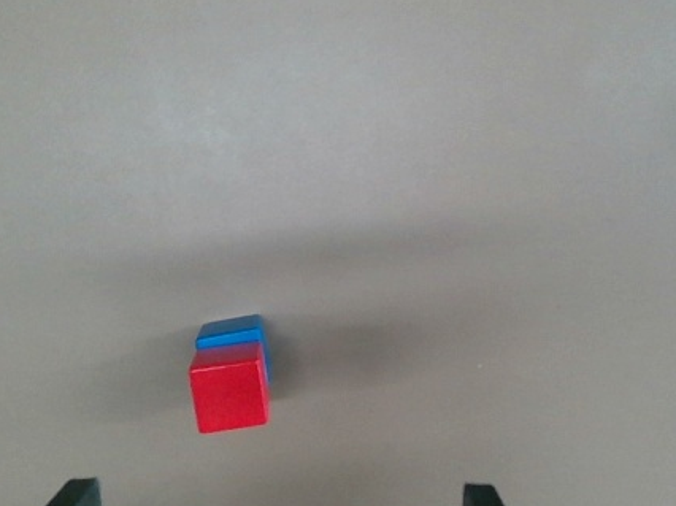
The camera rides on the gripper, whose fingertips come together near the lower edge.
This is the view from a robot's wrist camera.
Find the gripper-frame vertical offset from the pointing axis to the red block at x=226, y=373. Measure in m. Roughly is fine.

0.04 meters down.

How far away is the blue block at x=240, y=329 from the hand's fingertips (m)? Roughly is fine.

0.32 meters.

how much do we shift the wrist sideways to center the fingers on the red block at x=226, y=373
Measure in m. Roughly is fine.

0.06 meters to the left.

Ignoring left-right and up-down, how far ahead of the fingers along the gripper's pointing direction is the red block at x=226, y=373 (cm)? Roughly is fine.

26 centimeters.

